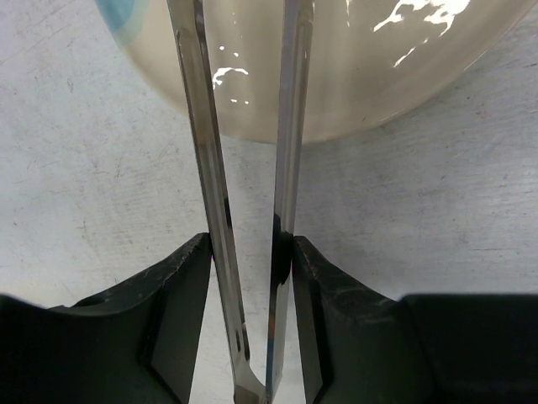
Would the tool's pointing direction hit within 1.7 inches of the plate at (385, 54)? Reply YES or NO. NO.
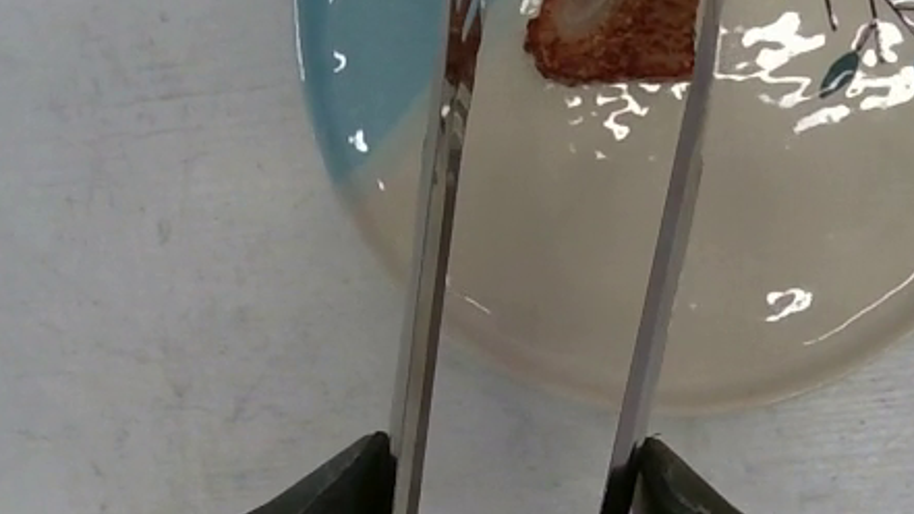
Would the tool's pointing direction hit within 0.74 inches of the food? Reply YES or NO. NO.
